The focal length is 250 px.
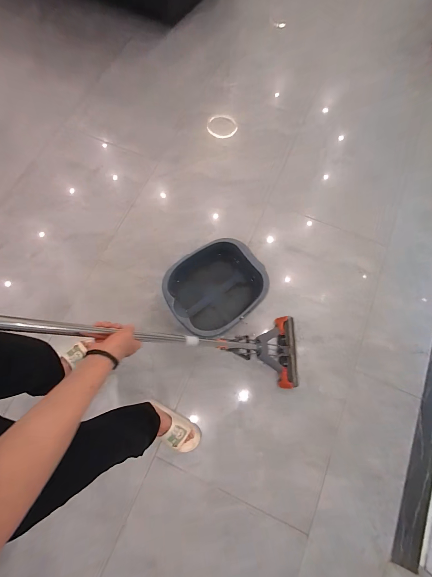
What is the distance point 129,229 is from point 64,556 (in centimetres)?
123.0

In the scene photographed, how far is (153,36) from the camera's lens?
1.499m

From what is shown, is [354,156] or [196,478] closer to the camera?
[196,478]

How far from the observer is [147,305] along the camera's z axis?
108.1 centimetres

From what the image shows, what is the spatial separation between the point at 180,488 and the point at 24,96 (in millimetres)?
2101

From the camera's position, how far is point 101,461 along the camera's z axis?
21.75 inches

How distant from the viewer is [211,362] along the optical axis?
1.033 meters

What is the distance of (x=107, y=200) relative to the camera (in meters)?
1.273

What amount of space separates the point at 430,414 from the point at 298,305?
670mm

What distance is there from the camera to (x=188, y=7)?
1667mm

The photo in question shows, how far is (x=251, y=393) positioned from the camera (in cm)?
99.9

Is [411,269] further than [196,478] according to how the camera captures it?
Yes

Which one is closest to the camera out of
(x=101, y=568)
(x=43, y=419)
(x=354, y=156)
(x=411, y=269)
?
(x=43, y=419)

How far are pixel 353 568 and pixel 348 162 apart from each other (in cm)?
167.5

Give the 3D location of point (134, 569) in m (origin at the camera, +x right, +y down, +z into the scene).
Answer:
(-0.264, 0.909, 0.825)

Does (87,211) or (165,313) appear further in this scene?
(87,211)

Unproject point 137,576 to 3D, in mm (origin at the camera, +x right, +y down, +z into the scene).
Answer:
(-253, 925, 819)

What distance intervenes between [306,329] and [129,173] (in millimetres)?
1128

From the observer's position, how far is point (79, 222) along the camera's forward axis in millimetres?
1216

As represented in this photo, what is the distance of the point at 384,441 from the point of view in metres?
0.930

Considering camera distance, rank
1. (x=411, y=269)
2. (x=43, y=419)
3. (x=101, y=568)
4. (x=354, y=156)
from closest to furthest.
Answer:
(x=43, y=419), (x=101, y=568), (x=411, y=269), (x=354, y=156)

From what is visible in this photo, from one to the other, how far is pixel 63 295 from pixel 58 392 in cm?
84.2

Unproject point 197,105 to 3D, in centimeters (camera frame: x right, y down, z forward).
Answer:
(-10.4, -105.2, 146.5)
